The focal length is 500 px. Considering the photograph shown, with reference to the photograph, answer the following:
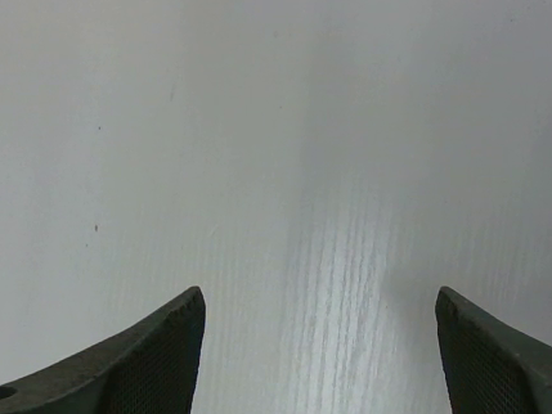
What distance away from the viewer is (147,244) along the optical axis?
27.6 cm

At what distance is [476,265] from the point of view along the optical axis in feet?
0.639

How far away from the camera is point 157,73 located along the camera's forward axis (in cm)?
28.5

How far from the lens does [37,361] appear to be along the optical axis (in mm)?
307

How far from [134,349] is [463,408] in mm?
76

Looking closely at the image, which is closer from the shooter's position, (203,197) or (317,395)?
(317,395)

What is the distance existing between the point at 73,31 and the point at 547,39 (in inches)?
10.41

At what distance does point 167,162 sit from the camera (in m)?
0.275

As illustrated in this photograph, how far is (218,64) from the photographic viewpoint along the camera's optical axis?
0.872 ft

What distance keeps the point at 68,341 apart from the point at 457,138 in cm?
23.9

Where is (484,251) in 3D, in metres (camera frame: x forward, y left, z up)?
(0.194, -0.084, -0.018)

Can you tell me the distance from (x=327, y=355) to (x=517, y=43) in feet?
0.506

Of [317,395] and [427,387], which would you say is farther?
[317,395]

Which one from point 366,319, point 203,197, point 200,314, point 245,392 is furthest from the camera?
point 203,197

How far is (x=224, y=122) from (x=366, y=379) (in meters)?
0.142

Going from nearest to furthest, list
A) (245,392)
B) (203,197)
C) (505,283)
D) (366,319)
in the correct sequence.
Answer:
(505,283)
(366,319)
(245,392)
(203,197)

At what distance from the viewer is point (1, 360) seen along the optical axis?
0.322 meters

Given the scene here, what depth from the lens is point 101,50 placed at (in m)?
0.307

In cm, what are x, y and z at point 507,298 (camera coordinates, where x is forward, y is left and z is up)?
(18.8, -9.1, -3.6)

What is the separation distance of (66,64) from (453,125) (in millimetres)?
236

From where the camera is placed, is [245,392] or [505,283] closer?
[505,283]

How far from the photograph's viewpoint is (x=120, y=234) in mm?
286

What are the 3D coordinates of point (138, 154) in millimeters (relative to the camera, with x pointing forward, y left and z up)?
(285, 75, 28)
